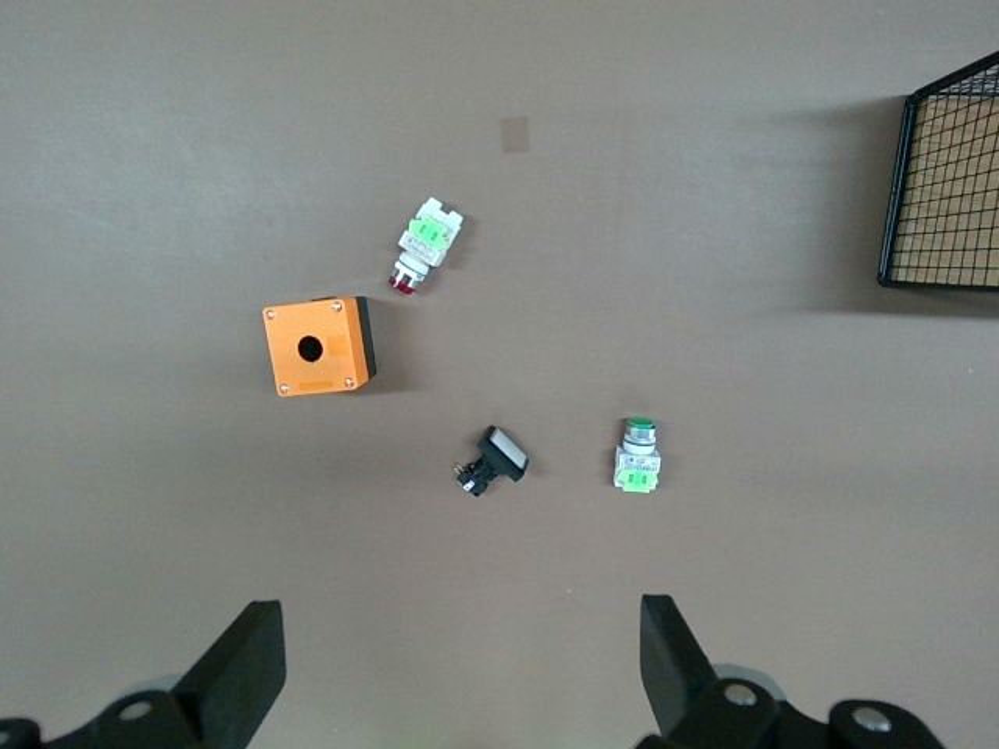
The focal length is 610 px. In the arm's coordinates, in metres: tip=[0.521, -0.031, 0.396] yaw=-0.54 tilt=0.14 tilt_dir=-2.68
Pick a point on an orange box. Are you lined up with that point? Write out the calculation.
Orange box: at (320, 347)
Spot straight below the gripper: (526, 358)
Error right in the picture ~ -0.169 m
Error up in the picture ~ 0.022 m
Picture right, in the arm's axes = (cos(yaw), sin(yaw)) = (cos(-0.54), sin(-0.54)) = (0.858, -0.514)
Picture up, in the arm's axes = (-sin(yaw), cos(yaw)) = (0.514, 0.858)
Move = error right * picture right + error up * picture up = -0.169 * (0.858, -0.514) + 0.022 * (0.514, 0.858) = (-0.134, 0.106) m
Goal = tip + move = (0.521, -0.031) + (-0.134, 0.106) = (0.387, 0.075) m
Distance to move = sqrt((-0.134)**2 + 0.106**2) = 0.171 m
Lined up (within 0.02 m)? 0.171 >= 0.02, so no
